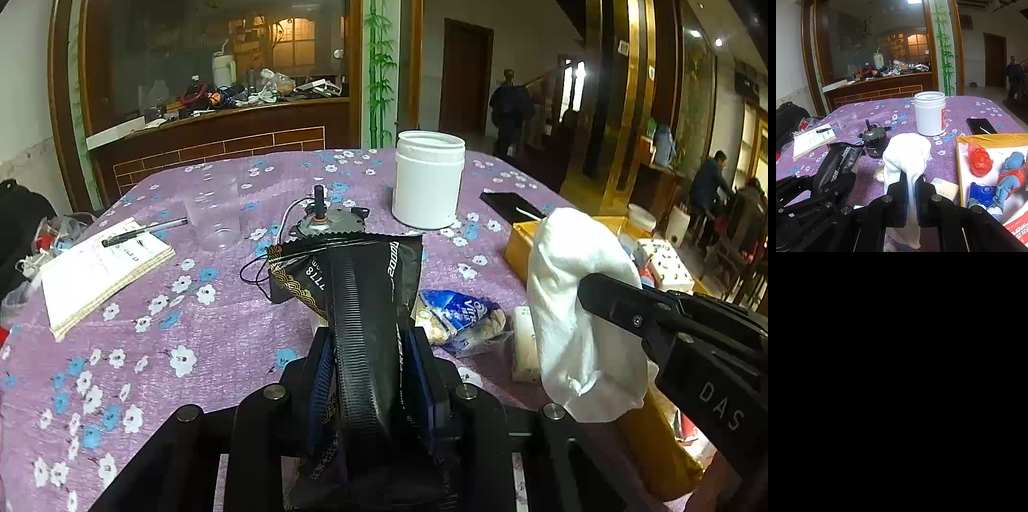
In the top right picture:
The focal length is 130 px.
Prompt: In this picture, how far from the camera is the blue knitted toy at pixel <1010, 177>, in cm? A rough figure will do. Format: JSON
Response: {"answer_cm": 13}

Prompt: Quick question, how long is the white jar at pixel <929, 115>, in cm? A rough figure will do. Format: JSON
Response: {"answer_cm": 13}

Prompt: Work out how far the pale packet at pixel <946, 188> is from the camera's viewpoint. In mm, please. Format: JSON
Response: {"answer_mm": 191}

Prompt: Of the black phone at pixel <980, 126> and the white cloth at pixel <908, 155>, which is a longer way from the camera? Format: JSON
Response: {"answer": "black phone"}

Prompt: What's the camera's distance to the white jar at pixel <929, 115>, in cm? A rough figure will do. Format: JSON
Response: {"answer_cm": 32}

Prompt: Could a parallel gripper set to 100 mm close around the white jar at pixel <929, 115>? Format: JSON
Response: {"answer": true}

